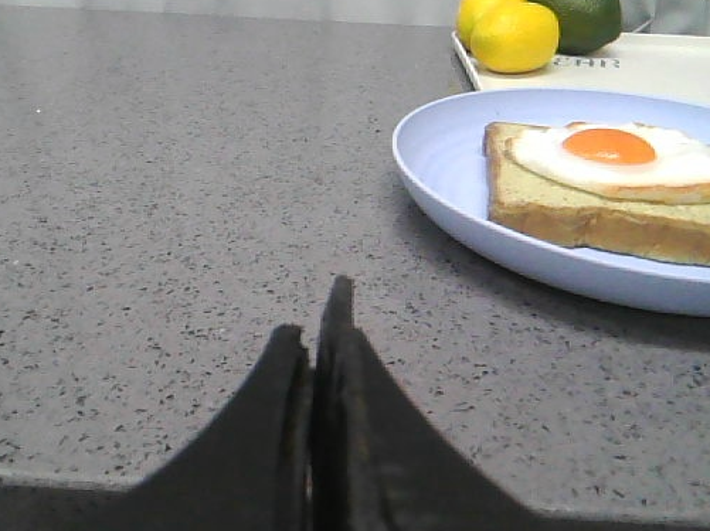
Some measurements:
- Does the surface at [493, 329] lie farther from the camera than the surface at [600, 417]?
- Yes
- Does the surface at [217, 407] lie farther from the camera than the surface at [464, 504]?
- Yes
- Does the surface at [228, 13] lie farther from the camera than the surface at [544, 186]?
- Yes
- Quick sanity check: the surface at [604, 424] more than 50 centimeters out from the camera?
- No
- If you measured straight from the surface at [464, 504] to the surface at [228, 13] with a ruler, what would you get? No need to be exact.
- 74 centimeters
